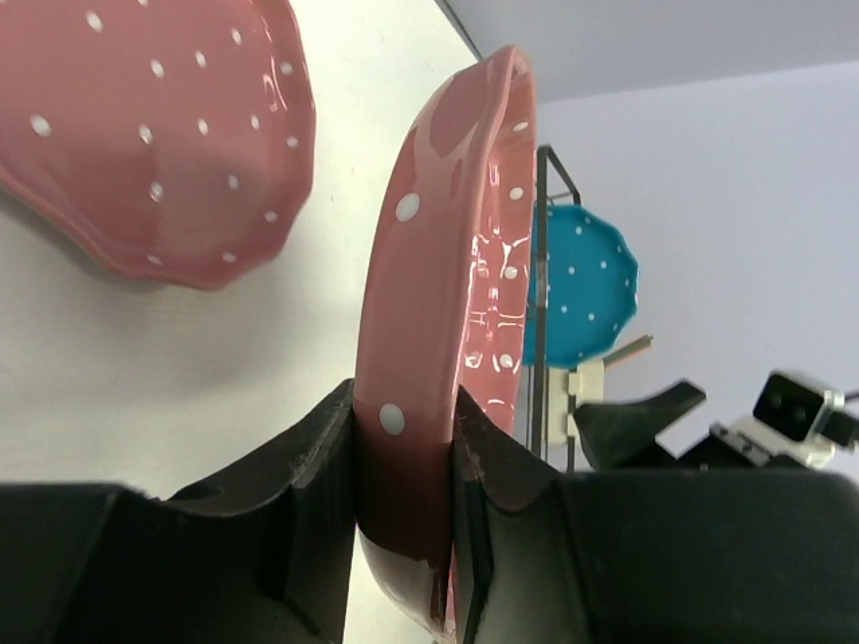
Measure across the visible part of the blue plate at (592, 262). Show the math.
True span ≈ 16.8 cm
Opposite edges: (592, 357), (593, 215)
Span in pixels = √((593 - 592)² + (357 - 215)²) = 142 px
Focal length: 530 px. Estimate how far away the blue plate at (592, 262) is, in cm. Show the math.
Distance from the camera = focal length · true span / span in pixels = 530 · 16.8 / 142 = 62.7 cm
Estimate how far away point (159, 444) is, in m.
0.252
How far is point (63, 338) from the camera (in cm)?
20.9
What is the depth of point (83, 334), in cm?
21.7
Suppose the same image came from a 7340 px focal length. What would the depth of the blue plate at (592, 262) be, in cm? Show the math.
Distance from the camera = focal length · true span / span in pixels = 7340 · 16.8 / 142 = 868.4 cm
